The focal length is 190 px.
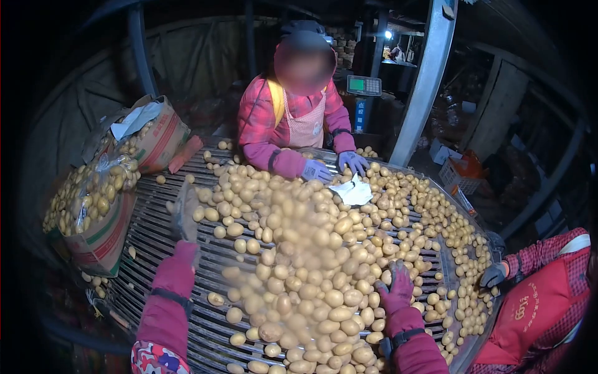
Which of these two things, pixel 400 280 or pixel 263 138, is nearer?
pixel 400 280

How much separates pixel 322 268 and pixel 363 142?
3.109 feet

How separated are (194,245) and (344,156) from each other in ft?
2.175

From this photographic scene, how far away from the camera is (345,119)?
0.814 meters

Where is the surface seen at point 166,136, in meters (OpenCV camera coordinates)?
(-0.659, -0.325, 0.642)

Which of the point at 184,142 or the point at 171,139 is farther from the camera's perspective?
the point at 184,142

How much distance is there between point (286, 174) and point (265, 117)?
0.736ft

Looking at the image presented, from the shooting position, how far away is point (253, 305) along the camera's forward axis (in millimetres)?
446

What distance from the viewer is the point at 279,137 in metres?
0.756

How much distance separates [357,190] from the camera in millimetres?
712

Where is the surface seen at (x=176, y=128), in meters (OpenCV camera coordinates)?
(-0.661, -0.393, 0.713)

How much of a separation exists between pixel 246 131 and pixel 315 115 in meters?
0.269

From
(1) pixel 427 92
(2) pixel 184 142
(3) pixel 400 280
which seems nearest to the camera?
(3) pixel 400 280

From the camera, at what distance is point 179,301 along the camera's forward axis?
12.30 inches

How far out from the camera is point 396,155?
2.718 ft

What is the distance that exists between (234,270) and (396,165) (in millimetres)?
833

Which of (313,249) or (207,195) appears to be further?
(207,195)

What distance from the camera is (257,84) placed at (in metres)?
0.560

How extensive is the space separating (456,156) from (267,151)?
2201mm

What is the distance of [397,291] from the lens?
0.455m

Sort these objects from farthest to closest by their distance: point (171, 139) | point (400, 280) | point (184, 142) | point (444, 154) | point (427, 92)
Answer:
1. point (444, 154)
2. point (184, 142)
3. point (171, 139)
4. point (427, 92)
5. point (400, 280)

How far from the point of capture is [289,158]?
2.184 ft

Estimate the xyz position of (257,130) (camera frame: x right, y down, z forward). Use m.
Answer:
(-0.191, -0.279, 0.629)
